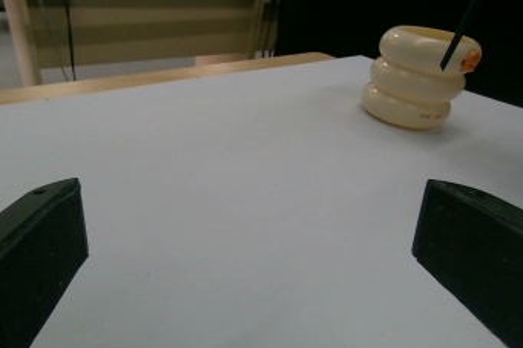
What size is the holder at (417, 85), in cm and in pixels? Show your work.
Actual size ≈ 12.8 cm
Edges: (404, 127), (437, 29)
Size in pixels = sqrt((437 - 404)^2 + (127 - 29)^2) = 103 px
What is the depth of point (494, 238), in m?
0.072
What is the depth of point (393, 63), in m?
0.378
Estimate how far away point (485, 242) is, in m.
0.074
